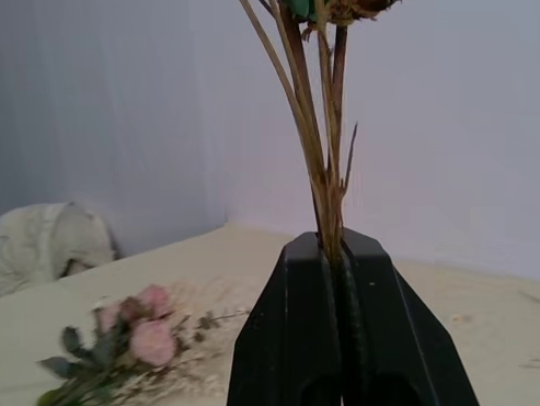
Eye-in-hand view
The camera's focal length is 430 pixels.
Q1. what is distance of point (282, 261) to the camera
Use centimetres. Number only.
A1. 7.8

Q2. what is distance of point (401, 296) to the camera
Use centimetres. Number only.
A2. 6.8

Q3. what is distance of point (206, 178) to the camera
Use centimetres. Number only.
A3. 91.1

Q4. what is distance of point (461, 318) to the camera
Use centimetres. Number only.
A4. 48.9

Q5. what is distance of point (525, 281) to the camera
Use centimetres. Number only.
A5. 57.0

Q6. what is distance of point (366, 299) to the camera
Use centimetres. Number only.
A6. 6.7

